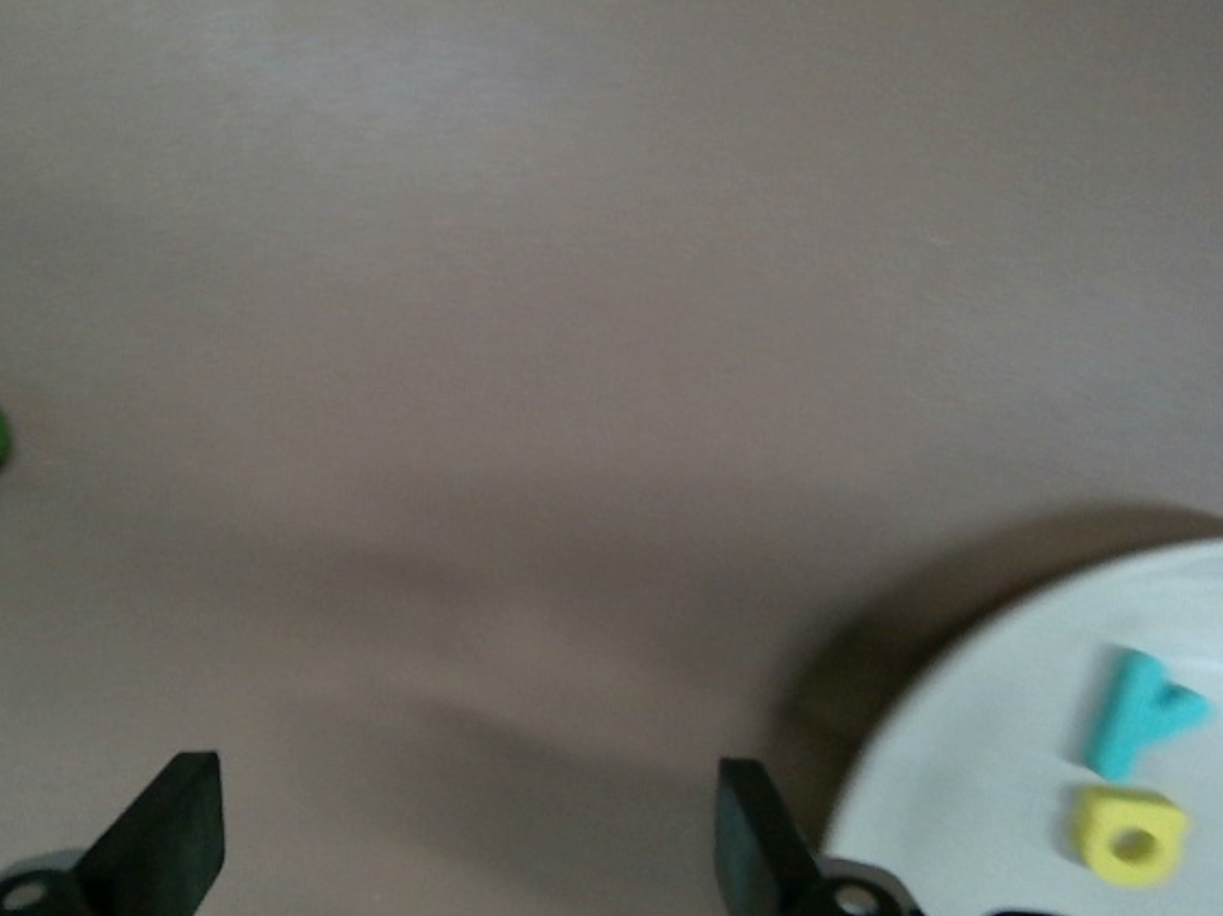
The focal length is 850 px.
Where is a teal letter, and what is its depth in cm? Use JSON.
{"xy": [1141, 712], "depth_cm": 21.7}
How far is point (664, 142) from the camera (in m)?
0.21
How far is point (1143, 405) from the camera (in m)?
0.21
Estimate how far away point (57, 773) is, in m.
0.24
